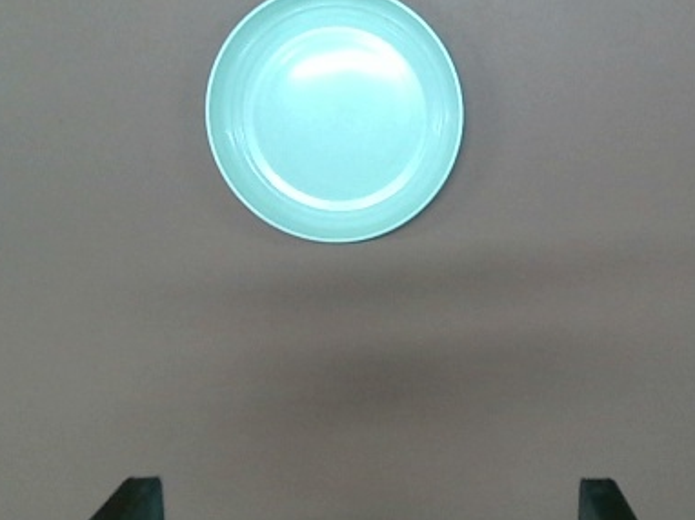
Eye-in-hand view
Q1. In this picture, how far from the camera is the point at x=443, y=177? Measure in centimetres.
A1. About 54.0cm from the camera.

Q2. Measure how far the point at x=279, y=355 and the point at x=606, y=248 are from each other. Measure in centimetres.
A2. 28.8cm or so.

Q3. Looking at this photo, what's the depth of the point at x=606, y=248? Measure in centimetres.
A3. Estimated at 56.2cm.

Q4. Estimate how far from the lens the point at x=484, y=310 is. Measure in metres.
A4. 0.582m.

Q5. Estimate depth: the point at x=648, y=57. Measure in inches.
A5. Somewhere near 20.8in.

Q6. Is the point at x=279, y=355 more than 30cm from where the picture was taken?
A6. yes

